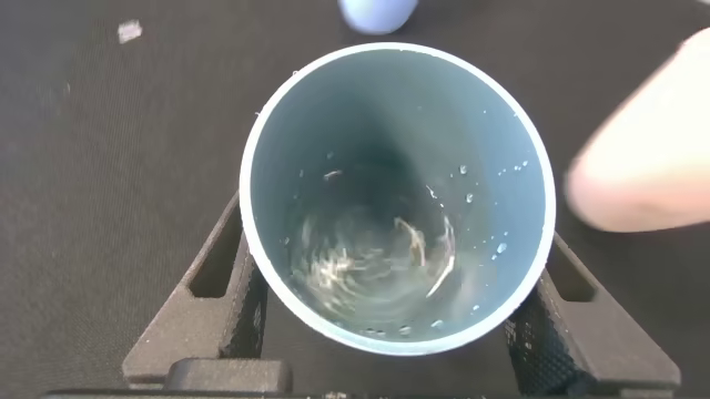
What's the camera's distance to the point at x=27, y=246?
Roughly 210 millimetres.
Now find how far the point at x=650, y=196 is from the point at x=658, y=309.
Roughly 85 millimetres.
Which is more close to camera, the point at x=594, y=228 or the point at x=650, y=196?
The point at x=650, y=196.
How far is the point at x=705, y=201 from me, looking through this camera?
Roughly 158 millimetres.
